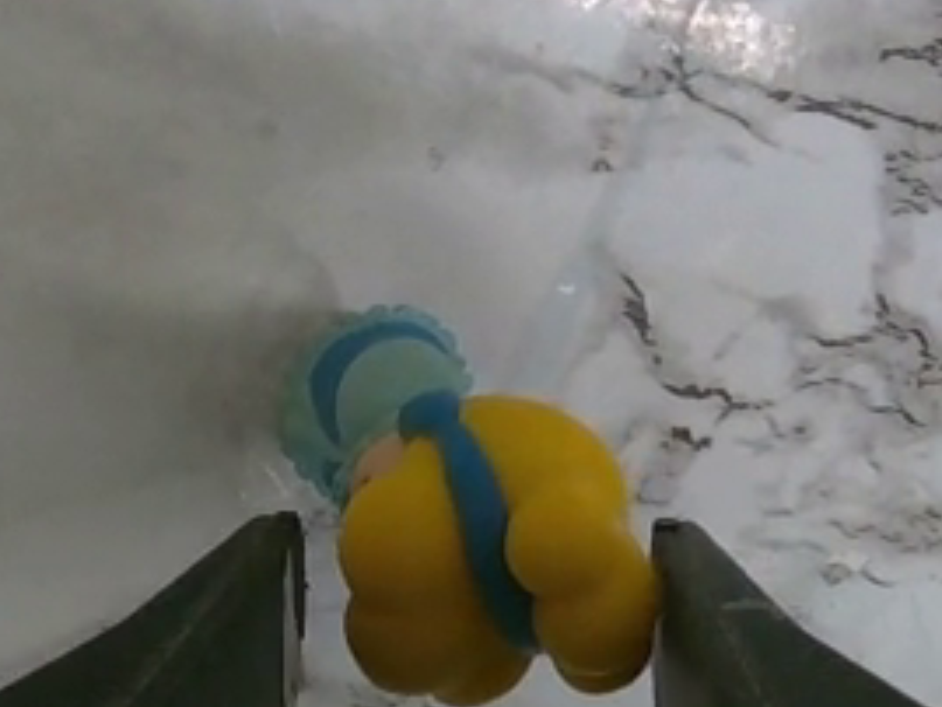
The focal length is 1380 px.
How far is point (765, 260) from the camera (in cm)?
18.3
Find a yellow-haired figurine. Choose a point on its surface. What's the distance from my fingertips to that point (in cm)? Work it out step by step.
Where the fingertips would meet: at (472, 557), depth ≈ 14.9 cm
Yellow-haired figurine: at (495, 558), depth ≈ 12.6 cm
Ahead = object depth - fingertip depth = 12.6 - 14.9 = -2.3 cm
Right of the fingertips ≈ 0.3 cm
Down from the fingertips ≈ -0.3 cm
Straight-line distance = sqrt(ahead^2 + right^2 + down^2) = sqrt((-2.3)^2 + 0.3^2 + (-0.3)^2) = 2.3 cm
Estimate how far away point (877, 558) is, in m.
0.21
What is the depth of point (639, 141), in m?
0.17
